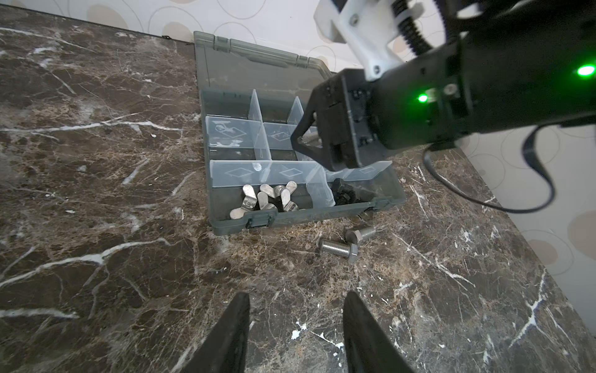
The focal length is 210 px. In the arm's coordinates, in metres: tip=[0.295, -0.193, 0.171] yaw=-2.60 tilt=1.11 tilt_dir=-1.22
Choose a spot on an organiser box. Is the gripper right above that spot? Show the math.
Organiser box: at (290, 219)
Spot straight below the gripper: (241, 324)
Gap right in the image ≈ 0.041 m
Gap up in the image ≈ 0.103 m
Image right, in the arm's axes = (cos(yaw), sin(yaw)) = (cos(-2.60), sin(-2.60)) = (-0.857, -0.516)
Image up, in the arm's axes = (-sin(yaw), cos(yaw)) = (0.516, -0.857)
Move = gap right × image right + gap up × image up = 0.041 × (-0.857, -0.516) + 0.103 × (0.516, -0.857) = (0.018, -0.109) m
Goal = tip + move = (0.295, -0.193) + (0.018, -0.109) = (0.313, -0.302) m
Length of the move = √(0.018² + (-0.109)²) = 0.110 m
Lined up (within 0.02 m)? 0.110 ≥ 0.02, so no
